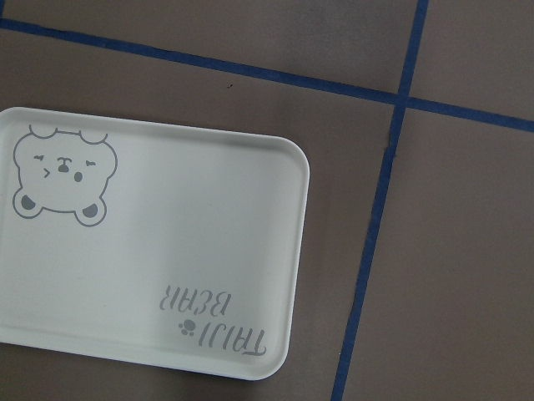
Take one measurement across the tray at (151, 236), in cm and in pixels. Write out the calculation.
True size ≈ 22.4 cm
Edge pixels: (129, 361), (156, 124)
Size in pixels = √((156 - 129)² + (361 - 124)²) = 239 px
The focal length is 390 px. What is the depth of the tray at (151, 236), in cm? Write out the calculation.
Distance = focal length × true size / size in pixels = 390 × 22.4 / 239 = 36.6 cm
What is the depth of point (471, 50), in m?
0.356
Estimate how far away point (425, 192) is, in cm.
35.7
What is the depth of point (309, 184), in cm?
36.1
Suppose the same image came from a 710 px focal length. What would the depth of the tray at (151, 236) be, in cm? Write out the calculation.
Distance = focal length × true size / size in pixels = 710 × 22.4 / 239 = 66.5 cm
